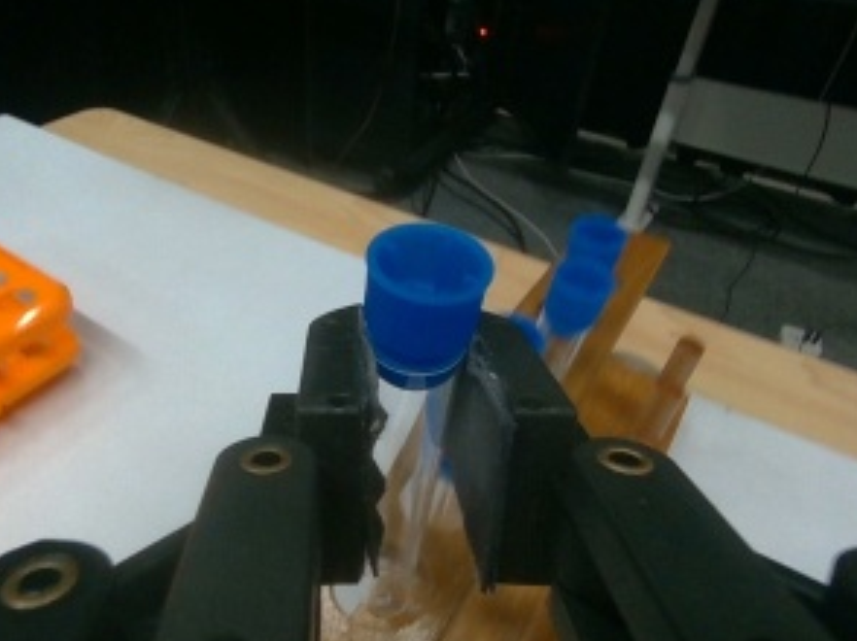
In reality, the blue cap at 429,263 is 13mm wide.
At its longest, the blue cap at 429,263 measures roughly 19mm.
